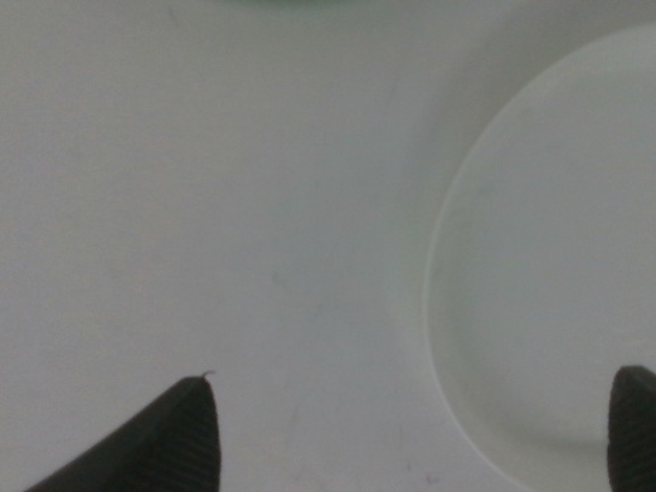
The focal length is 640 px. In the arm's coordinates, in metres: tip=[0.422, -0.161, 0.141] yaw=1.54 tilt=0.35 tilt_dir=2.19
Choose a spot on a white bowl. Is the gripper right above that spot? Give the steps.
White bowl: pixel (648, 270)
Going straight down, the gripper lands at: (316, 287)
Error right in the picture ≈ 0.132 m
Error up in the picture ≈ -0.006 m (measured parallel to the ground, though from here the point appears above the landing spot)
Picture right, in the arm's axes = (cos(yaw), sin(yaw)) = (cos(1.54), sin(1.54)) = (0.031, 1.000)
Picture up, in the arm's axes = (-sin(yaw), cos(yaw)) = (-1.000, 0.031)
Move = error right × picture right + error up × picture up = 0.132 × (0.031, 1.000) + (-0.006) × (-1.000, 0.031) = (0.010, 0.132) m
Goal = tip + move = (0.422, -0.161) + (0.010, 0.132) = (0.432, -0.029) m
Length of the move = √(0.010² + 0.132²) = 0.132 m
Lined up (within 0.02 m)? 0.132 ≥ 0.02, so no
